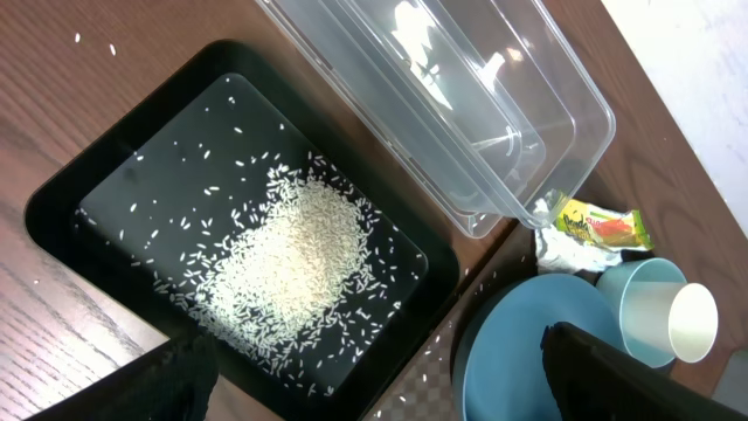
What is the projected distance from the fingertips to the blue dish at [499, 384] along the approach direction? -> Around 201 mm
What lateral and vertical jog brings the TCP onto the line toward the blue dish at [499, 384]? -> Right 127 mm / down 260 mm
How far left or right should I steer the arm to line up with the shallow black tray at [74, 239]? -> Left 210 mm
Give the straight-line distance between the white cup and the tool tip. -> Around 392 mm
What's the along-axis gap between the gripper tips and the shallow black tray? -> Around 155 mm
